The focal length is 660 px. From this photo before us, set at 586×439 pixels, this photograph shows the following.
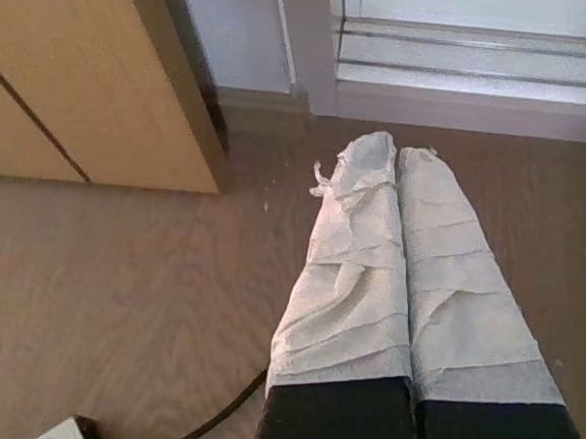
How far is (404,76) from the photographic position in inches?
29.38

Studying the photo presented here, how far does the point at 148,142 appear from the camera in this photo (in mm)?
633

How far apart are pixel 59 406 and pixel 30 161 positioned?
0.254 m

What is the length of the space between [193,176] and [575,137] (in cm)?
44.4

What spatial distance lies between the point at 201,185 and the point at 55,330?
0.216m

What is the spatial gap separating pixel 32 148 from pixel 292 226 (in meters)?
0.281

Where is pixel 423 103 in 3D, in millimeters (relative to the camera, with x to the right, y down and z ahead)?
(151, -136, 759)

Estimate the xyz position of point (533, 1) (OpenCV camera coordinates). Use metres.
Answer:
(0.286, -0.260, 0.765)

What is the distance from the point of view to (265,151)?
2.583 feet

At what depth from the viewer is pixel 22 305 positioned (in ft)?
2.396

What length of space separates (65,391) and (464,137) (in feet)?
1.704

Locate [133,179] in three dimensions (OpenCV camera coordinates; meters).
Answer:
(-0.171, -0.045, 0.724)

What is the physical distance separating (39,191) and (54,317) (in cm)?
15.3

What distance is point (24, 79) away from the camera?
0.540 metres

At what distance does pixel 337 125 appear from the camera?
797 millimetres

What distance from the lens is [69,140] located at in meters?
0.646

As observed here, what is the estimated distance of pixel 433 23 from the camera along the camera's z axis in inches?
30.24

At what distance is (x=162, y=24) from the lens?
1.605 feet
